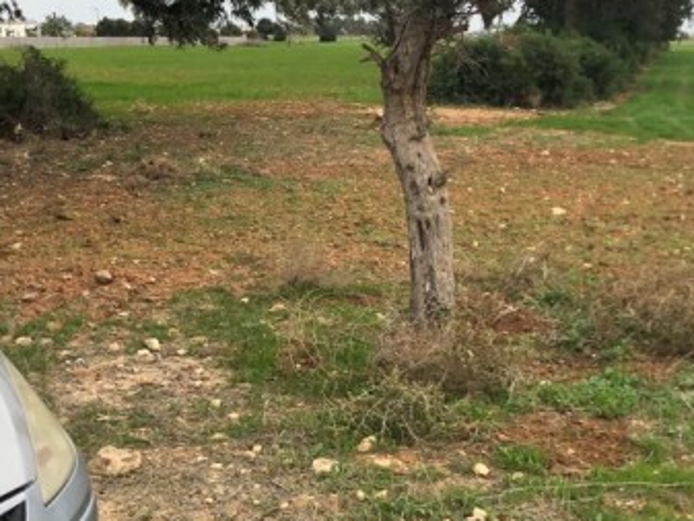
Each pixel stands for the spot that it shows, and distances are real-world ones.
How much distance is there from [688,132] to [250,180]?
13.0 meters

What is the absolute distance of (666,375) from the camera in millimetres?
6013

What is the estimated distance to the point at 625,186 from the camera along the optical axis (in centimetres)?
1386

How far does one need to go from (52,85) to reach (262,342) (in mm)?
13390

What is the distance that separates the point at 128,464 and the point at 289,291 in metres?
2.96

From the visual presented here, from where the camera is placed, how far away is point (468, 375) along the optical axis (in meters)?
5.53

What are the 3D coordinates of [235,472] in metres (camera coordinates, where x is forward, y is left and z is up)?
(4.80, 0.49, -0.93)

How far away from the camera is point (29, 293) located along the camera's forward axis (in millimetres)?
7636

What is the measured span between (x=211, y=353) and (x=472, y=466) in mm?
2135

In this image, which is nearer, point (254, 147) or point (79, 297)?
point (79, 297)

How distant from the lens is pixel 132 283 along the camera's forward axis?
7936 millimetres

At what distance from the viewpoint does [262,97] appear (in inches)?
1190

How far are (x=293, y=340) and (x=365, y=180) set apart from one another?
7.79 meters

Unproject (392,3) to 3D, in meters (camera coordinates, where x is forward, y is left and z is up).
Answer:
(5.95, -0.26, 1.47)

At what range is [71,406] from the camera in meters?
5.54

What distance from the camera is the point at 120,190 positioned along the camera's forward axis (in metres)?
12.4

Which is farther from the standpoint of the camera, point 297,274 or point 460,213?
point 460,213

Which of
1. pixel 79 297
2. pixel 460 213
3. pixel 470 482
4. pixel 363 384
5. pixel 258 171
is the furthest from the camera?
pixel 258 171

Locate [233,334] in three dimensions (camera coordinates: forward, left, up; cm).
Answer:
(670, 70, -46)

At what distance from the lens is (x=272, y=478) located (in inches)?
186

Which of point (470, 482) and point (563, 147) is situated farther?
point (563, 147)

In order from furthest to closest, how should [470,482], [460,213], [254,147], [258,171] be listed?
[254,147]
[258,171]
[460,213]
[470,482]

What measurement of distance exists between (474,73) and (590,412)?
74.7ft
